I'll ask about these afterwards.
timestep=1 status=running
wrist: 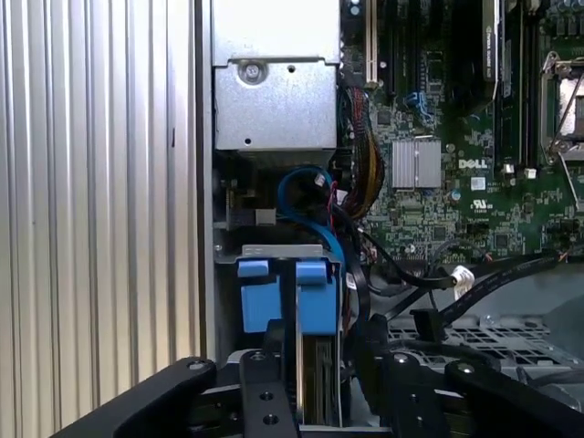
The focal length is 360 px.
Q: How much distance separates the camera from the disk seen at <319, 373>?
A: 204 millimeters
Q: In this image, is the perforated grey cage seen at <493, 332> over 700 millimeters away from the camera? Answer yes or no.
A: No
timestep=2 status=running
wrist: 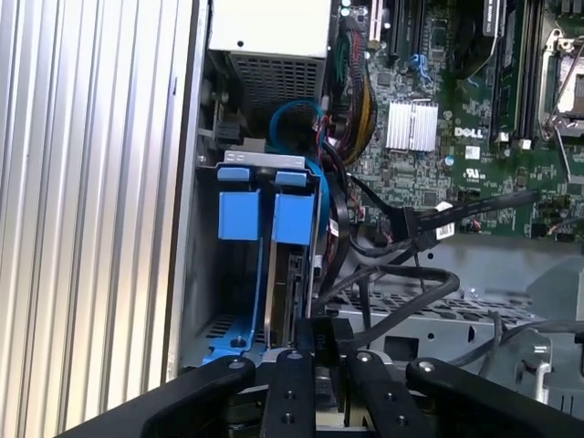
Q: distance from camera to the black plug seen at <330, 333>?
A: 150 millimeters
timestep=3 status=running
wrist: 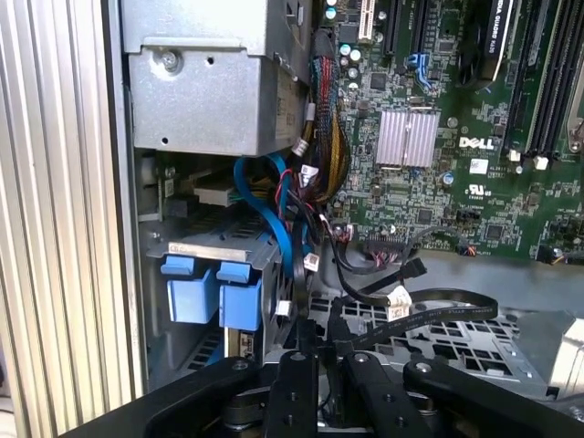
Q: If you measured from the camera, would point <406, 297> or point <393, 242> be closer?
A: Point <406, 297>
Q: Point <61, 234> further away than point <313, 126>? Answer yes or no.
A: Yes
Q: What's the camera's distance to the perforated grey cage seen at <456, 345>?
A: 282 millimeters
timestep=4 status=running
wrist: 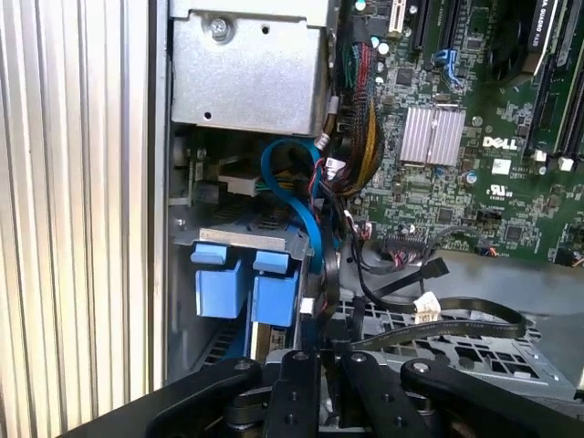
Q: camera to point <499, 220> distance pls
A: 294 millimeters
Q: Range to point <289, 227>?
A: 216 millimeters
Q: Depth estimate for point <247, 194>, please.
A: 241 millimeters
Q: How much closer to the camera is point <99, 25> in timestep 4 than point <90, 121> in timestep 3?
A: 202 millimeters
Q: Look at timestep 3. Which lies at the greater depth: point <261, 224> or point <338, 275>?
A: Point <338, 275>
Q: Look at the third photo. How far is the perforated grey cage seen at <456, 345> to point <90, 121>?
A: 388 millimeters
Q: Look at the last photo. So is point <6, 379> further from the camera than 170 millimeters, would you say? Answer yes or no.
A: Yes
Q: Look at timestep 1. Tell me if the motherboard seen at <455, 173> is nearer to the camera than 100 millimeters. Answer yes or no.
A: No
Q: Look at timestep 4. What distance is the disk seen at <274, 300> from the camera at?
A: 186 millimeters
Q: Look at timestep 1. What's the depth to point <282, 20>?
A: 182 millimeters
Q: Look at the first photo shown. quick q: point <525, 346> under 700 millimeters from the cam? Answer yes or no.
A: Yes
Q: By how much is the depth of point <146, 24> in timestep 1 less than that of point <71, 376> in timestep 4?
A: 54 millimeters
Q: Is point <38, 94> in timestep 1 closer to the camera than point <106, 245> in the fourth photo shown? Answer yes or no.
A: No
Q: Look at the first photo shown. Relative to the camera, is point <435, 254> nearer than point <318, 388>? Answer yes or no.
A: No
